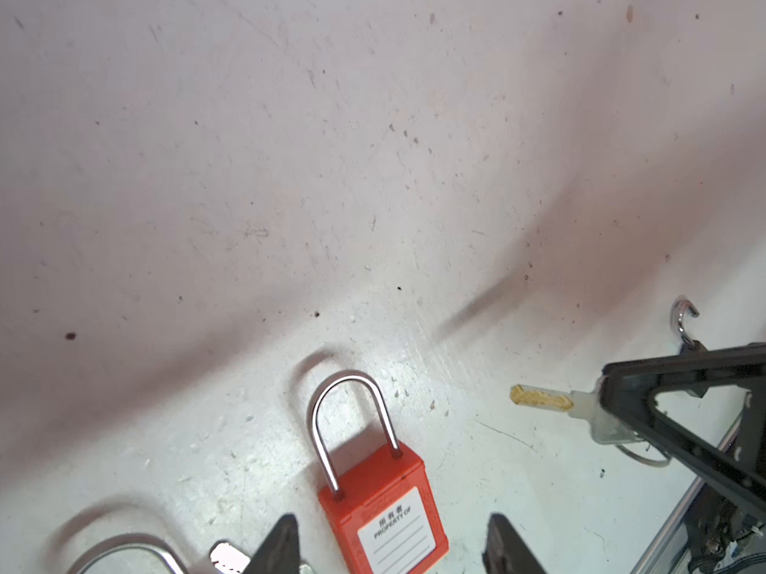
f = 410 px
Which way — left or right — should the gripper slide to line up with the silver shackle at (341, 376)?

Left.

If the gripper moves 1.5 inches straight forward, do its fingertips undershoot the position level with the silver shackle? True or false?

True.

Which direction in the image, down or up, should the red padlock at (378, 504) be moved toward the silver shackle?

Up.

